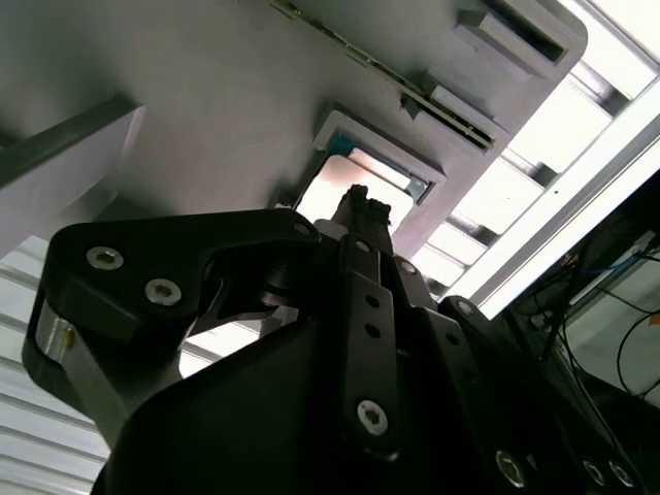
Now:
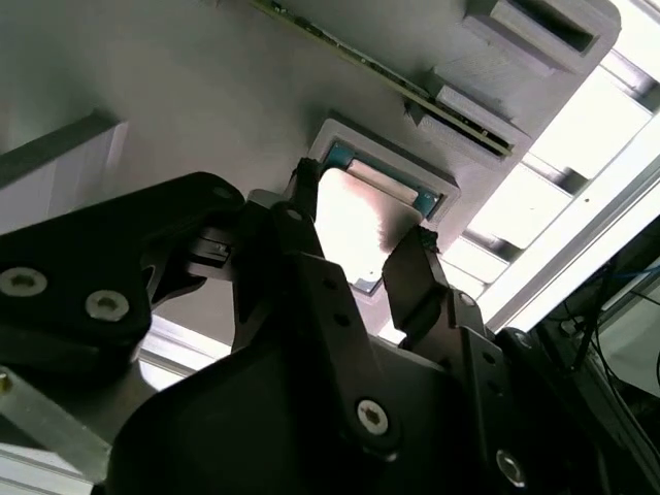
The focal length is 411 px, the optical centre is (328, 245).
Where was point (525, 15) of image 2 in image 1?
[508, 28]
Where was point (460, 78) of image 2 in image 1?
[450, 79]
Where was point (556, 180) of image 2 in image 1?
[530, 174]
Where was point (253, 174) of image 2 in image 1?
[260, 159]
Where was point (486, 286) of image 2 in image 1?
[466, 268]
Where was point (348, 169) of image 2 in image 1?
[349, 156]
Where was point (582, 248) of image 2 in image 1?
[551, 235]
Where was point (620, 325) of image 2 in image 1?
[585, 319]
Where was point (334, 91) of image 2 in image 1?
[339, 85]
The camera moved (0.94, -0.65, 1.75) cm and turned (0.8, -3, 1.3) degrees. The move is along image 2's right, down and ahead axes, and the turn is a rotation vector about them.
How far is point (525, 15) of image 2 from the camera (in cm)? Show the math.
In image 1: (508, 28)
Lens distortion: small
Corrected for the turn = (508, 28) rotated by (-0.8, 3, -1.3) degrees = (528, 26)
Shift in y = 26 - 15 = 11 px
Pixels from centre = 26 - 245 = -219 px
Depth = (focal length * move down - pixels from centre * move ahead) / shift = (411 * (-0.65) - (-219) * 1.75) / 11 = (-267.15 - (-383.25)) / 11 = 116.1 / 11 = 10.6 cm
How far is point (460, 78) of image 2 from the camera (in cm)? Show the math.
In image 1: (450, 79)
Lens distortion: small
Corrected for the turn = (450, 79) rotated by (-0.8, 3, -1.3) degrees = (469, 80)
Shift in x = 469 - 460 = 9 px, too small to triangulate
Estimated depth ≈ 14.4 cm
